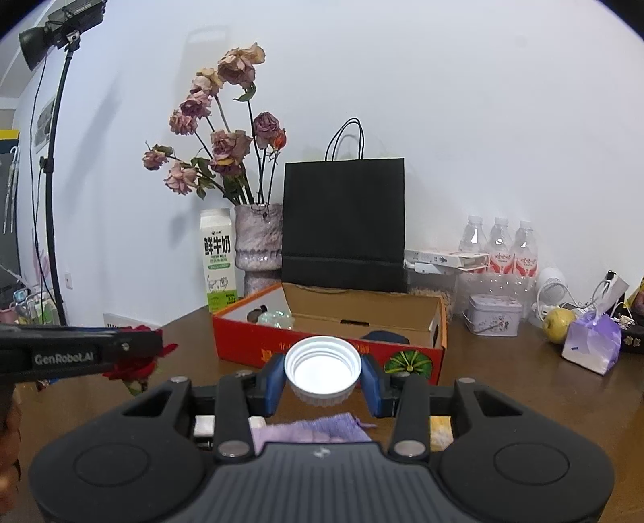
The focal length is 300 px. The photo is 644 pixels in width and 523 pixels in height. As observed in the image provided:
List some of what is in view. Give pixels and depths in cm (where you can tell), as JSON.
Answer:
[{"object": "tin", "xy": [492, 315], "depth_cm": 50.9}, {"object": "white ribbed cap", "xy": [322, 368], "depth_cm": 12.9}, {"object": "purple cloth", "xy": [309, 430], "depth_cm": 28.1}, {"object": "purple pouch", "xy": [591, 346]}, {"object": "rose", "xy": [135, 363]}, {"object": "pear", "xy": [557, 320], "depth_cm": 43.5}]

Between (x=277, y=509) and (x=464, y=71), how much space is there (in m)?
0.805

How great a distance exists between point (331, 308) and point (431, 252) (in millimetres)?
230

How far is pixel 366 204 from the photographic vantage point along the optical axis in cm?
55.9

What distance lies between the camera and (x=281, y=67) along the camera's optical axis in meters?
0.637

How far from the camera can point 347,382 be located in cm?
12.2

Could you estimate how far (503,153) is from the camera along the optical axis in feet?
1.774

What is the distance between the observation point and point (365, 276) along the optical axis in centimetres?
59.1

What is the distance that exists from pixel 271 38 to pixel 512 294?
3.023 feet

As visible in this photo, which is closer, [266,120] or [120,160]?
[266,120]

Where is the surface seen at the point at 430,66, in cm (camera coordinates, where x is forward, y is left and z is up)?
(53.4, -25.4, 53.2)

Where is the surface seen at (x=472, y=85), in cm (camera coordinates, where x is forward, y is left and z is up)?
(51.6, -34.9, 47.9)

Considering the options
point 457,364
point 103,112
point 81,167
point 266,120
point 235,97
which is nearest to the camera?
point 457,364

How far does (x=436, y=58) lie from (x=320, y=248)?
55.7 cm

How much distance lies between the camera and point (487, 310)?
1.676 feet

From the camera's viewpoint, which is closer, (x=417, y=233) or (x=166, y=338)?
(x=166, y=338)

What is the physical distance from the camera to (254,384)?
99mm

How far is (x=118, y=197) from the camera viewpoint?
36.07 inches
